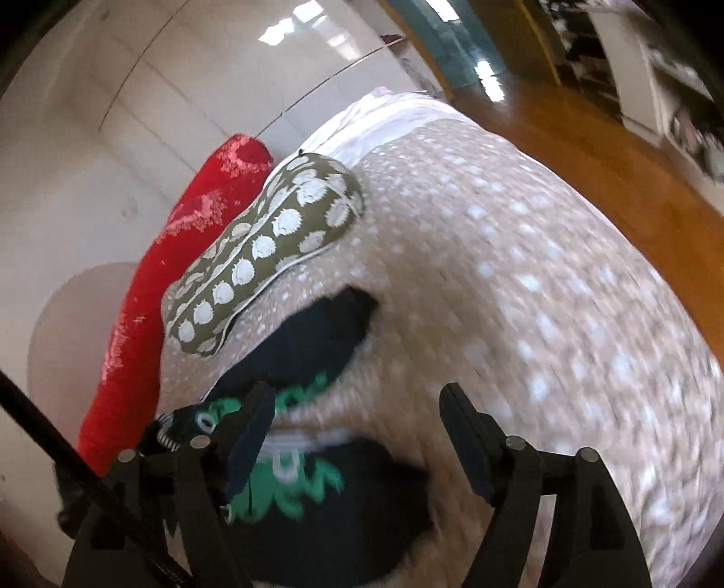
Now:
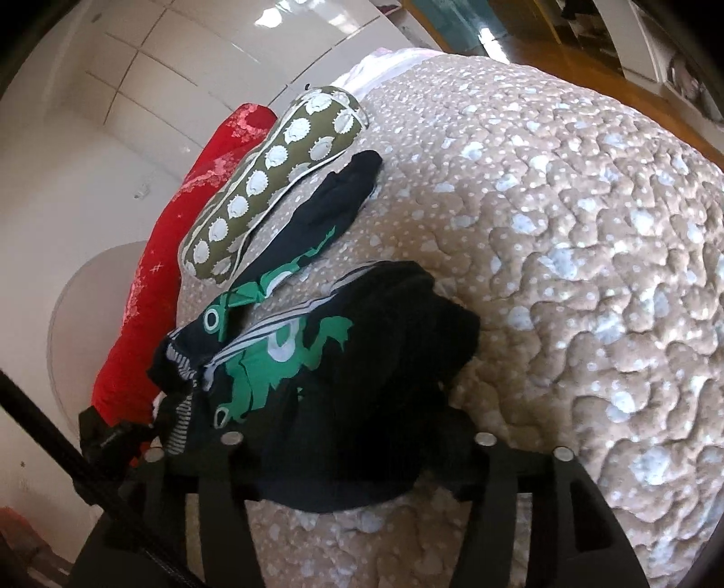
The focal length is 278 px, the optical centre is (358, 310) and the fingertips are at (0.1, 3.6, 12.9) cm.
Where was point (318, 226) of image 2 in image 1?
[307, 368]
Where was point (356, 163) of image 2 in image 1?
[350, 309]
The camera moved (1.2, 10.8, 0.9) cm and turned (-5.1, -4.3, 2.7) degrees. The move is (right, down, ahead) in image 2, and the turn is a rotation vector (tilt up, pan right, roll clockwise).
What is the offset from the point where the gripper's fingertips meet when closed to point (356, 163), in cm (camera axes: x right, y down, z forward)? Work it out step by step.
Match in image 1: (350, 309)
Lens distortion: too large to triangulate
Depth by eye ≈ 22.8 cm
Right of the camera ≈ -0.2 cm
Down from the camera ≈ -13.4 cm
Offset = (right, down, depth) − fingertips = (-0.2, -13.4, 22.8) − (0.1, 3.6, 12.9) = (-0.3, -17.0, 9.9) cm
If I closed now, would that point be between the fingertips? no
